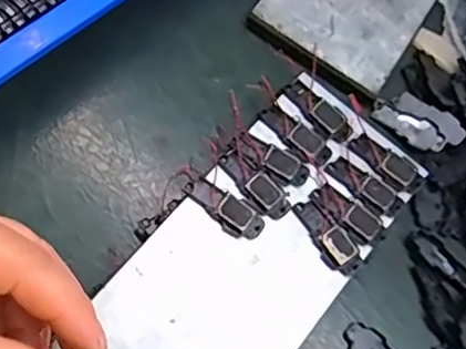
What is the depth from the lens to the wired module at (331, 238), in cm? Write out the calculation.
Opposite edges: (300, 203), (350, 274)
Real size across the line of sight ≈ 4.0 cm
Apparent size = √((350 − 300)² + (274 − 203)²) = 87 px
Focal length ≈ 620 px
Distance = focal length × real size / apparent size = 620 × 4.0 / 87 = 28.5 cm
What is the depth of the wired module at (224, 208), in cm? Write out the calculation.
Opposite edges: (188, 181), (258, 234)
Real size across the line of sight ≈ 4.0 cm
Apparent size = √((258 − 188)² + (234 − 181)²) = 88 px
Distance = focal length × real size / apparent size = 620 × 4.0 / 88 = 28.2 cm
